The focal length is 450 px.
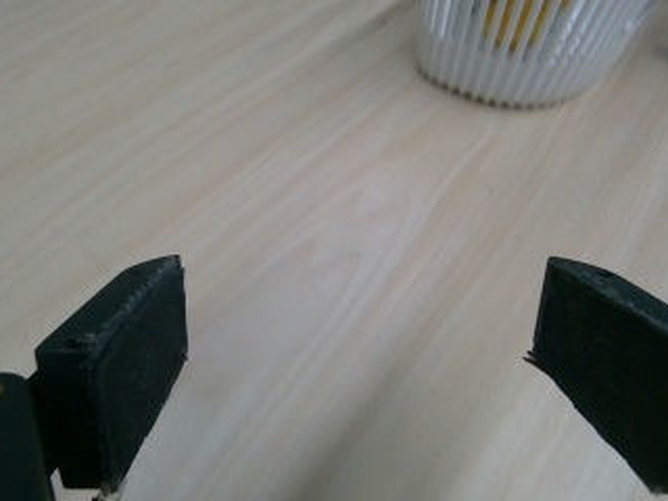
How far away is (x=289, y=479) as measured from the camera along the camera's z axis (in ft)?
0.514

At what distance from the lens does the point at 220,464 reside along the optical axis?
0.519 feet

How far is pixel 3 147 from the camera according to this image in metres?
0.246

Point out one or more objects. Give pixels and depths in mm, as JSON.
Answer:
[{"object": "white basket", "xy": [531, 46], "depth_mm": 240}]

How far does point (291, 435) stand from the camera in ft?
0.541

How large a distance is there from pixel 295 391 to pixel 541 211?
150mm

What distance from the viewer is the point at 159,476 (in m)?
0.155

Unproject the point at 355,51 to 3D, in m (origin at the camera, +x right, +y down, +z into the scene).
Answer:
(0.015, -0.134, 0.305)

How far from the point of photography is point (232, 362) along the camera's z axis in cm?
18.0

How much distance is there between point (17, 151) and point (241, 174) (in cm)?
12.8

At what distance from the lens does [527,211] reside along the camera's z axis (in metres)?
0.228

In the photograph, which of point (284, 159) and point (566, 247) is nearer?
point (566, 247)

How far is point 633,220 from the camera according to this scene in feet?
0.744

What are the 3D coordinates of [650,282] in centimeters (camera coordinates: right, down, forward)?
(14.2, 1.5, 20.6)

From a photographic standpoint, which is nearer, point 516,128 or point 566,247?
point 566,247

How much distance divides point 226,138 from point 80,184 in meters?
0.080

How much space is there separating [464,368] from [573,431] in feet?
0.143
